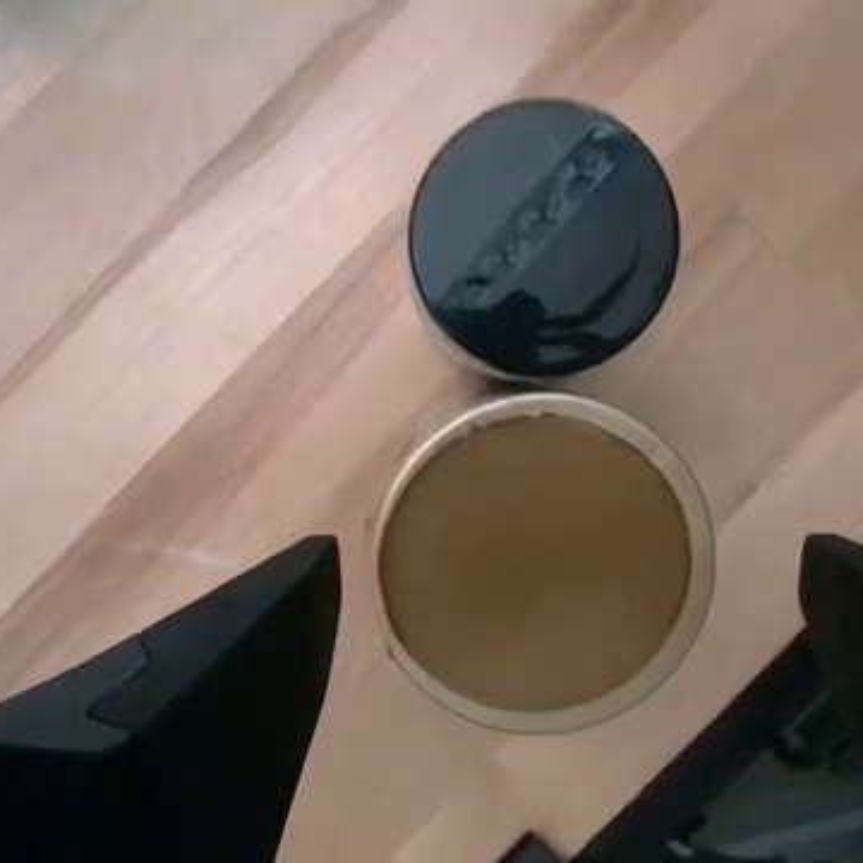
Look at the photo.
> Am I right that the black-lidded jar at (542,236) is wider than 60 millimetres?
No
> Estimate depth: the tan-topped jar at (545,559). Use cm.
13.4 centimetres
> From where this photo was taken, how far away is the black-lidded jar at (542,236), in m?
0.125 metres
